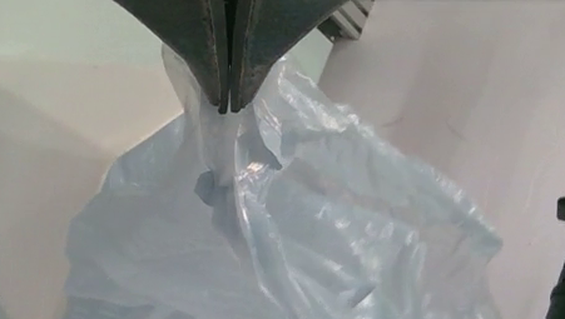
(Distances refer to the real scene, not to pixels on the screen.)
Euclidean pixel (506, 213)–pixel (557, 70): 202 mm.
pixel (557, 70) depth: 756 mm.
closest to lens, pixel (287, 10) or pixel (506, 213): Pixel (287, 10).
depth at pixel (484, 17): 823 mm.
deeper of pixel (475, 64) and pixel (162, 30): Pixel (475, 64).
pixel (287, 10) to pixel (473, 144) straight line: 750 mm.
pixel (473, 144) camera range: 786 mm.
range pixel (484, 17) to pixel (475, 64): 74 mm.
